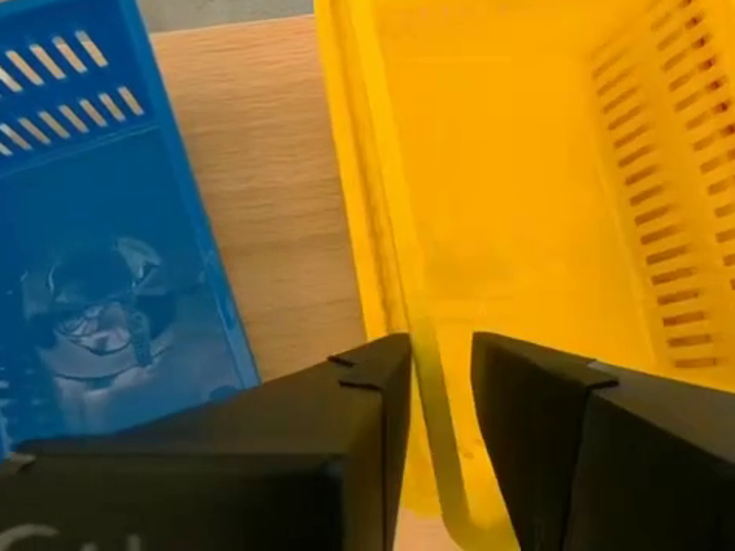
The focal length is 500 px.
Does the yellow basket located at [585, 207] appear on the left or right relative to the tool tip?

Right.

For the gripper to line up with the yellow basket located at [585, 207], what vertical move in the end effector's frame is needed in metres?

Up by 0.013 m.

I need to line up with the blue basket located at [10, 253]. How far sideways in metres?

Left by 0.155 m.

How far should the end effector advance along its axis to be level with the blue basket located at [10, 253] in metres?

0.083 m.

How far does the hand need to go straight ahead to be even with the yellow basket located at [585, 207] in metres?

0.103 m.

